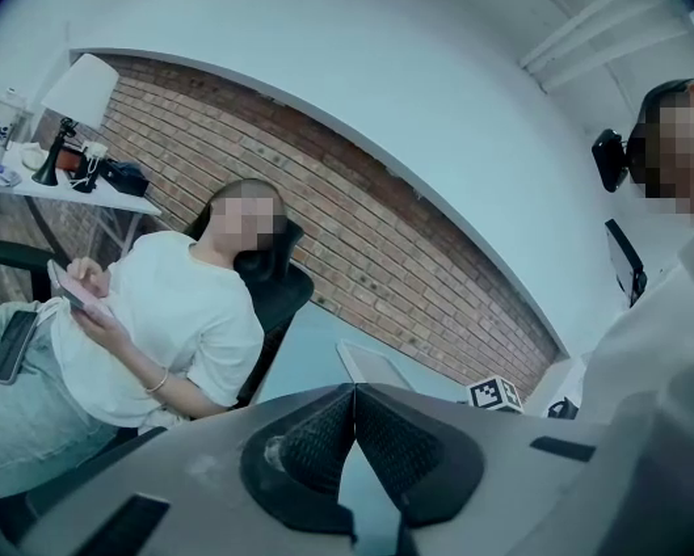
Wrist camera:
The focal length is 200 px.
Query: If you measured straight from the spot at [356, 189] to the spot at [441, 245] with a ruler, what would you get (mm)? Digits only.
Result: 483
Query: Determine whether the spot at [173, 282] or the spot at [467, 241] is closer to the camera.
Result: spot at [173, 282]
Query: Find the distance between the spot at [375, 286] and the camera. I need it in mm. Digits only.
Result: 895
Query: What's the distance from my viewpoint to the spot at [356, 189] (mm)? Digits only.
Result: 822
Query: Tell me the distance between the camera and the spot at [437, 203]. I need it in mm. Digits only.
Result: 798
